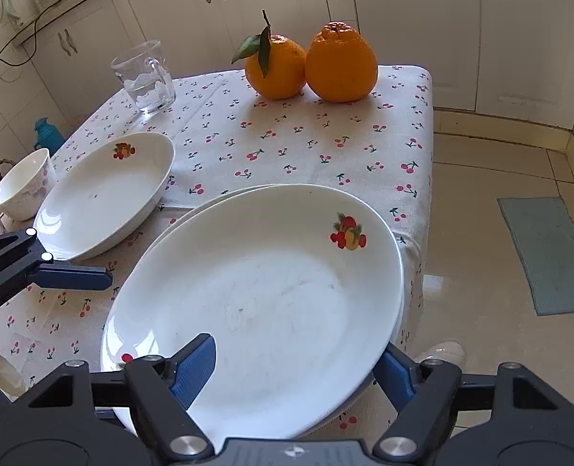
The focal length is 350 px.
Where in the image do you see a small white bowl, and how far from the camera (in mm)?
(23, 189), 344 mm

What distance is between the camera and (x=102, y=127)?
20.16 inches

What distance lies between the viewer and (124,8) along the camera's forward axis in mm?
1099

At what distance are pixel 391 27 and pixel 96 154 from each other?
0.939 metres

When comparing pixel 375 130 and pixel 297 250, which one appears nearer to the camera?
pixel 297 250

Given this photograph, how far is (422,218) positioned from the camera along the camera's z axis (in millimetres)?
265

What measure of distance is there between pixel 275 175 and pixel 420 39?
917 millimetres

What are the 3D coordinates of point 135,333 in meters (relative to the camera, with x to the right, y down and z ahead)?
(-0.087, 0.056, 0.184)

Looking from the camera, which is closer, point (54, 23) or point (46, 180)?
point (46, 180)

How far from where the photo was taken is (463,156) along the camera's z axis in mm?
1056

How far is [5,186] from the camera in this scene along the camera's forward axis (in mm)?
389

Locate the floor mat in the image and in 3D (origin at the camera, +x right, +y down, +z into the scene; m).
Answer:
(550, 253), at (0.702, 0.040, 0.760)

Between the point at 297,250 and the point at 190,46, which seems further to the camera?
the point at 190,46

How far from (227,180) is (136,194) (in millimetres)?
107

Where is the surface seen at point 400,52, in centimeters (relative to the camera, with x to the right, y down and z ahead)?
(35.3, -57.8, 98.6)

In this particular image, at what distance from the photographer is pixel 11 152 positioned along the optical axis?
1418 millimetres

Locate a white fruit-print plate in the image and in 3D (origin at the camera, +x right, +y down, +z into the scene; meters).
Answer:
[259,310], at (-0.015, 0.042, 0.188)

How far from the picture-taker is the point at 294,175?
314 millimetres

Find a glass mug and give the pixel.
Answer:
[144, 77]

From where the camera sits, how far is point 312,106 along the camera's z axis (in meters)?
0.391

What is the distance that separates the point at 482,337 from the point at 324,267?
0.686 m
